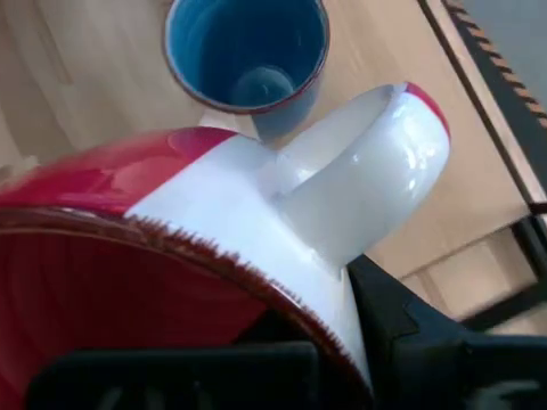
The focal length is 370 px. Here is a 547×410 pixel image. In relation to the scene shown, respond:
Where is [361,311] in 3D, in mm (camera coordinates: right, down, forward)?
(18, 22, 75)

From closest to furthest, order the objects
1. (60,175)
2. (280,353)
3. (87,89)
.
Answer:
1. (280,353)
2. (60,175)
3. (87,89)

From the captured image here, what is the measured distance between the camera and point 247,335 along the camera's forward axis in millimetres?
63

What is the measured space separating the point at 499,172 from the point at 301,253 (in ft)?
0.877

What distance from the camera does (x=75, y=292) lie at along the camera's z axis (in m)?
0.111

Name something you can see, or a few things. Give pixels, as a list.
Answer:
- red mug (99, 251)

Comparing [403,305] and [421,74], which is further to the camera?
[421,74]

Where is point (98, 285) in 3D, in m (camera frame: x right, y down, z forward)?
(-0.052, 0.024, 0.113)

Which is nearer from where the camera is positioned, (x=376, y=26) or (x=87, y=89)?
(x=376, y=26)

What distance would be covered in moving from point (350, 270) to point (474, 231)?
225 mm

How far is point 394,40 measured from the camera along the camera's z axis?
29.1 cm

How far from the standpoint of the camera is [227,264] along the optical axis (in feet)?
0.192

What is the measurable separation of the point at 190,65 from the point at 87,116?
0.185m

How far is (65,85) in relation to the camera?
0.352m

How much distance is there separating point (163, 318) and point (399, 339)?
8.3 centimetres

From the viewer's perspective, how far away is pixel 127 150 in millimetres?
77

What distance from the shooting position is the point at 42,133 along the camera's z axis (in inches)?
13.71

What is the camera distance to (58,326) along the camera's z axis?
10.7cm
